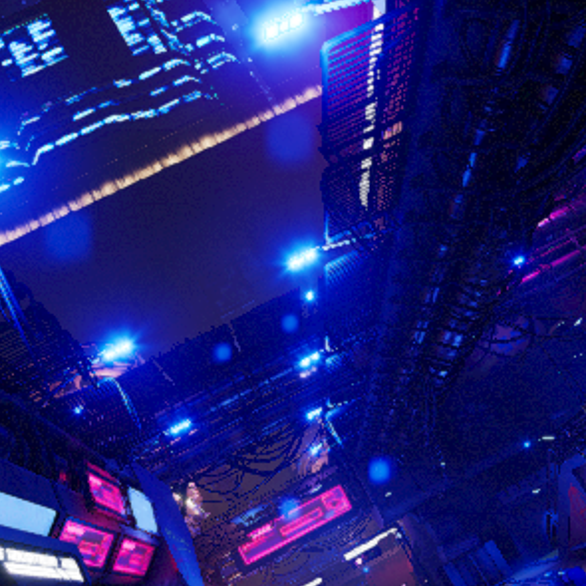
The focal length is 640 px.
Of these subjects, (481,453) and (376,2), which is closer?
(481,453)

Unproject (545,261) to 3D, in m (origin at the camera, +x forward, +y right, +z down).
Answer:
(39.55, 15.32, -1.55)

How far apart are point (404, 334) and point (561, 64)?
12.6 meters

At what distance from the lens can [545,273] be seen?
39.2m

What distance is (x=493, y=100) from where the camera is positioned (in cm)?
1419

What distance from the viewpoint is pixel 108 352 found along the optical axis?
17554 mm

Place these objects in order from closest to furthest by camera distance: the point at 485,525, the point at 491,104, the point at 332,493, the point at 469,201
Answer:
the point at 491,104, the point at 469,201, the point at 485,525, the point at 332,493

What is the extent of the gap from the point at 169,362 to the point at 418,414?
13730mm

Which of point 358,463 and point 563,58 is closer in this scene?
point 563,58

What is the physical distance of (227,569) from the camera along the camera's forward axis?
201 ft

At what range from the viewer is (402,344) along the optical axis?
25339 mm

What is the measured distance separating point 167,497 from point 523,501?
26.6 metres

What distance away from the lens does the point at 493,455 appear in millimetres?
46571

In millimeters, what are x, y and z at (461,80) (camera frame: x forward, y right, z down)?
(13627, 3368, -4052)

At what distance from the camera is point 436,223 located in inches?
703

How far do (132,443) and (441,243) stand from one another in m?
13.2

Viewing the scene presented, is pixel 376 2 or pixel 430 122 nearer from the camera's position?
pixel 430 122

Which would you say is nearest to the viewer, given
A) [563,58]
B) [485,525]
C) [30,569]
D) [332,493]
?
[30,569]

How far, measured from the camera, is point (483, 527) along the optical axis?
44.1m

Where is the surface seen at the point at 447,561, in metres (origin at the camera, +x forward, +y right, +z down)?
(42.69, 11.09, 19.25)

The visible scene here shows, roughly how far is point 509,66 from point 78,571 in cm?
1255

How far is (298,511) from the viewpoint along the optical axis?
205 feet

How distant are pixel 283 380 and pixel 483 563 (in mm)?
20203
